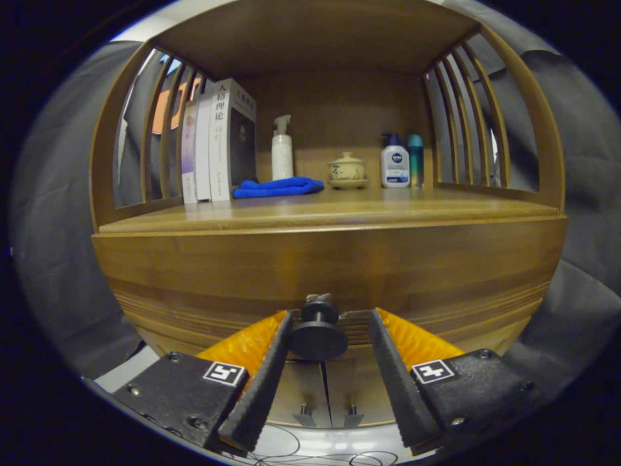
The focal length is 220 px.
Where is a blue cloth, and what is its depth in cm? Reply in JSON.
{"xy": [296, 185], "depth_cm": 33.6}
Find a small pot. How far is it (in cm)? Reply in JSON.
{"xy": [347, 167], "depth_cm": 39.0}
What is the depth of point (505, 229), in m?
0.13
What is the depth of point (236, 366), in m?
0.07
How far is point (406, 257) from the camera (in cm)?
13.7
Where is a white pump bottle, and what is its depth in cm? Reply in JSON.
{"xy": [282, 142], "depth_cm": 41.1}
